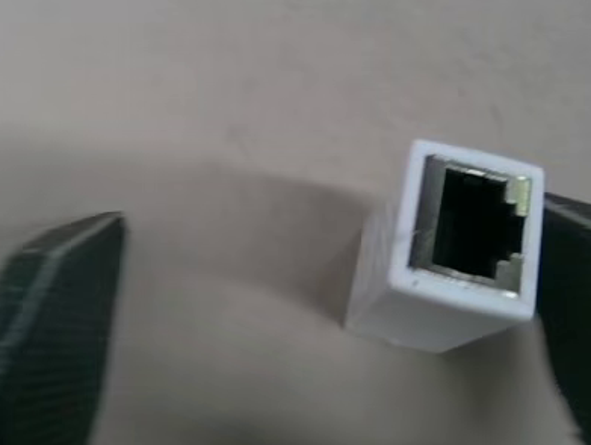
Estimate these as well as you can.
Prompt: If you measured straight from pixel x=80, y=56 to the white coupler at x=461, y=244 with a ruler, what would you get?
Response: Straight line: 0.081 m.

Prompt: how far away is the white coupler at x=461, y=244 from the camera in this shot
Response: About 0.088 m from the camera.

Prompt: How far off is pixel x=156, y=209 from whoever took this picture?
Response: It's roughly 0.106 m from the lens.

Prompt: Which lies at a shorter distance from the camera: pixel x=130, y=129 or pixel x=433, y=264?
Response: That would be pixel x=433, y=264.

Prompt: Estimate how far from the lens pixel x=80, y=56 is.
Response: 0.115 m.

